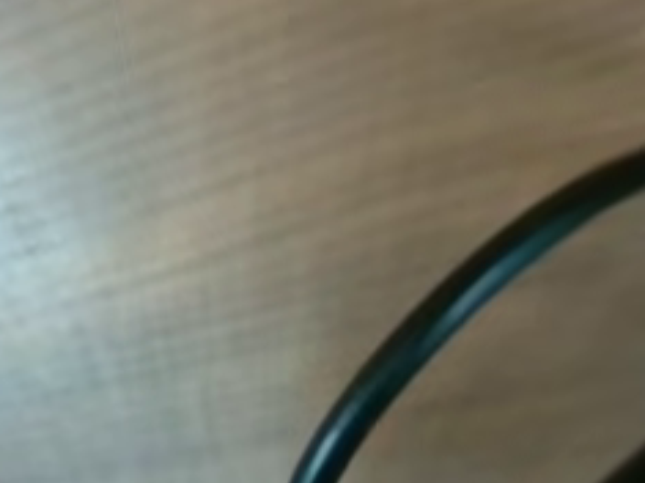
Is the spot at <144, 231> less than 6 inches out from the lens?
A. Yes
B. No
A
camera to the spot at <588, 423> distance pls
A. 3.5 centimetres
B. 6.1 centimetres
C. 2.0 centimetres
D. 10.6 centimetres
D
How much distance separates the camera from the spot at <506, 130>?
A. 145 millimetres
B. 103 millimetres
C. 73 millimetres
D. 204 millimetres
B
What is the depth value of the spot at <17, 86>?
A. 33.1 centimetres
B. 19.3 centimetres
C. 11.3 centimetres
C
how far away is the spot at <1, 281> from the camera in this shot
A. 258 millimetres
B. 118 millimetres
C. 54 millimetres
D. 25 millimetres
B
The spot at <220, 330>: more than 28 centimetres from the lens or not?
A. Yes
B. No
B
